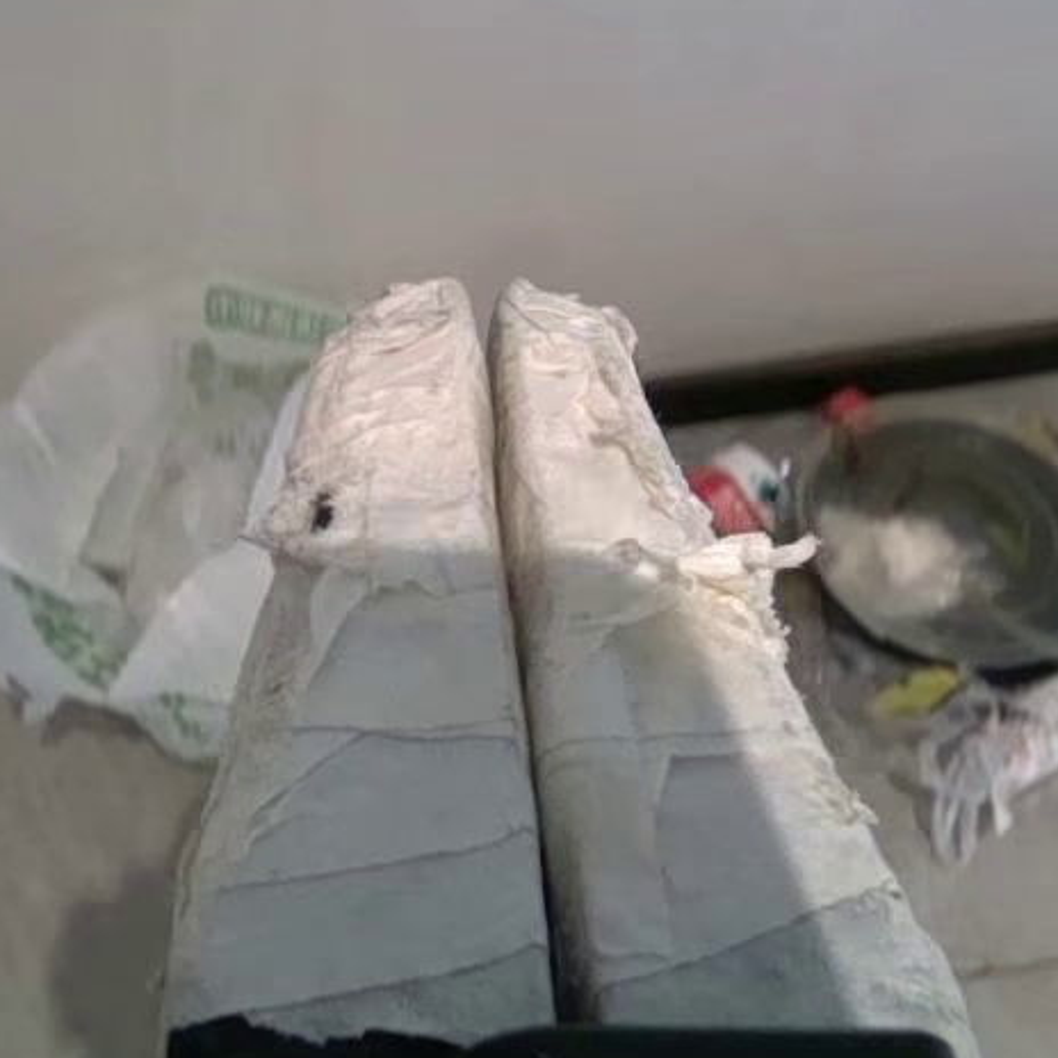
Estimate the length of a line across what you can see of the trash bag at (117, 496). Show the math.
True size ≈ 22.8 cm
Edges: (56, 706), (180, 286)
Apparent size = sqrt((180 - 56)^2 + (706 - 286)^2) = 438 px
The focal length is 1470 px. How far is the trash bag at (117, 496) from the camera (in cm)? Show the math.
Depth = focal length * true size / apparent size = 1470 * 22.8 / 438 = 76.5 cm
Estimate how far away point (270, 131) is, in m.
0.74
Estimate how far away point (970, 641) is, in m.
0.77
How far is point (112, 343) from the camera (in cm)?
76.7
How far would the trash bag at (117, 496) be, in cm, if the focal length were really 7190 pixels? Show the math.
Depth = focal length * true size / apparent size = 7190 * 22.8 / 438 = 374.3 cm
